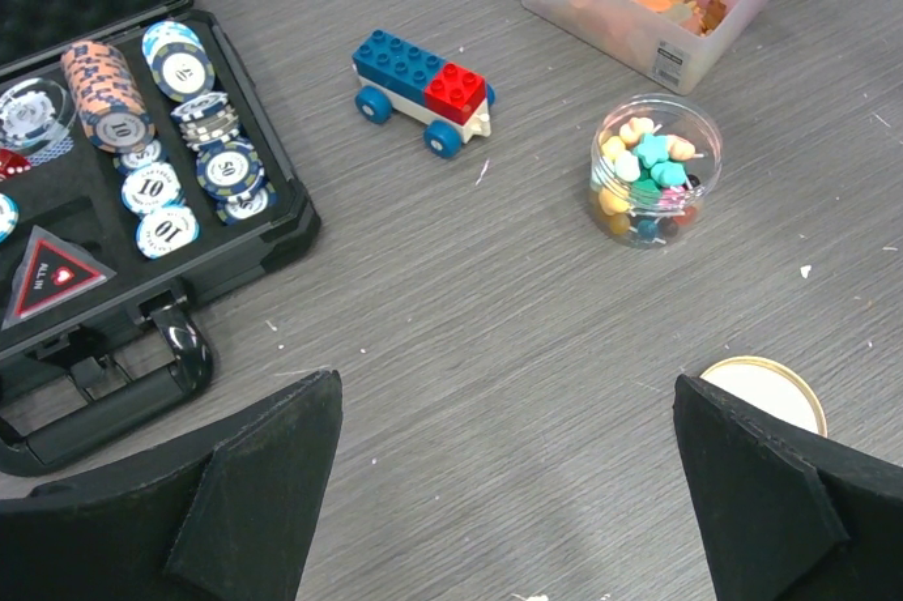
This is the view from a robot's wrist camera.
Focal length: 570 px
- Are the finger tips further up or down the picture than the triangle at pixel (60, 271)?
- The finger tips are further down in the picture.
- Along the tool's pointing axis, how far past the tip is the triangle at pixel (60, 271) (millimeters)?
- Around 159 millimeters to go.
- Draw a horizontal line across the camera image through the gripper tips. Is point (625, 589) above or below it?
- In the camera image, point (625, 589) is below the gripper tips.
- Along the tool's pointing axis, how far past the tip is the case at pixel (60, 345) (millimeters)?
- Around 116 millimeters to go.
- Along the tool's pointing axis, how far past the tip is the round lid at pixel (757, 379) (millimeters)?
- Around 119 millimeters to go.
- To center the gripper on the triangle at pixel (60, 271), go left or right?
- Should be left.
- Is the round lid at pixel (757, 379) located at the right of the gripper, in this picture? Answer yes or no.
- yes
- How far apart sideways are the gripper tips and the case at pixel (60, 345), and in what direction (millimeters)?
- That's 265 millimeters to the left.
